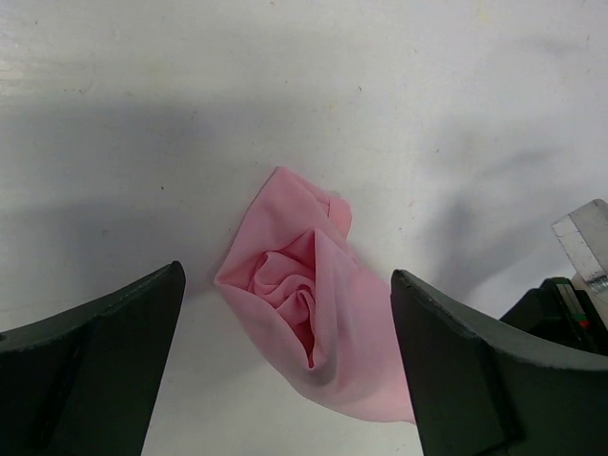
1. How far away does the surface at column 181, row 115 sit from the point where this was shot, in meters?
The surface at column 181, row 115 sits about 0.159 m away.
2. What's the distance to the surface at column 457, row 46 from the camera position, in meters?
It's roughly 0.247 m from the lens.
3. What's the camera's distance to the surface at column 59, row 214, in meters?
Maybe 0.141 m.
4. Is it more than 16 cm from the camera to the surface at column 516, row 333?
No.
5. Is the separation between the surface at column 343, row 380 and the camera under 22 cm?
Yes.
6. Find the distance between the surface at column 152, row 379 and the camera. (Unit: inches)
Its depth is about 4.7 in.
